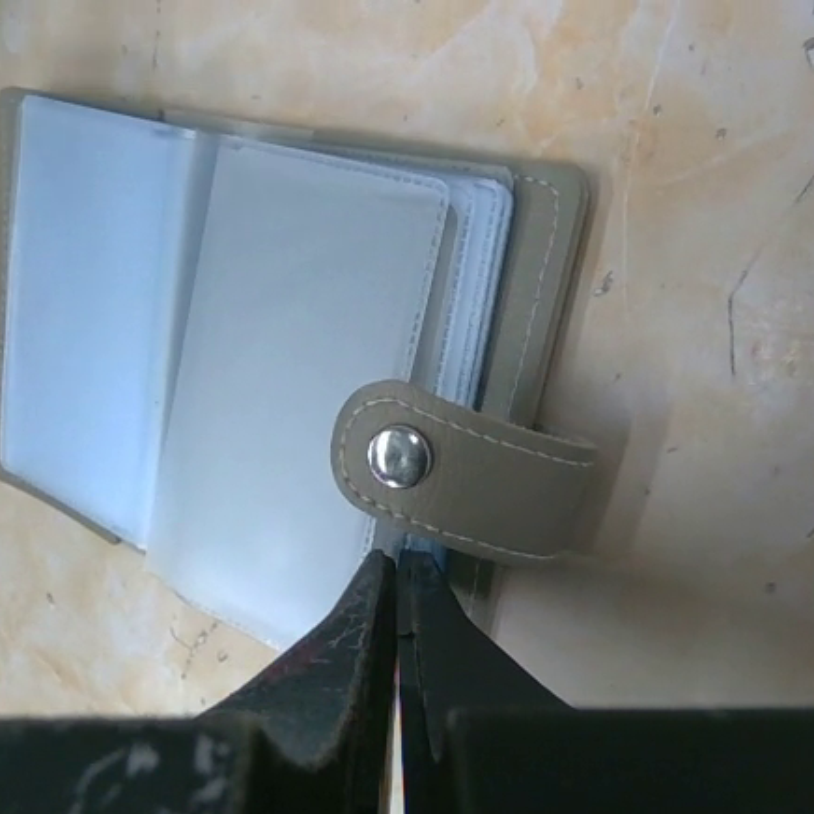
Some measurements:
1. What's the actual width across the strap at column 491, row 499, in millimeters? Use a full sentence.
Measured across, the strap at column 491, row 499 comes to 20 mm.
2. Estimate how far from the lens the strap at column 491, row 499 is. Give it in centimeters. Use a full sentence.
The depth of the strap at column 491, row 499 is 12.2 cm.
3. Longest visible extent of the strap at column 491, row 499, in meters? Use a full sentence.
The estimate for the length of the strap at column 491, row 499 is 0.040 m.
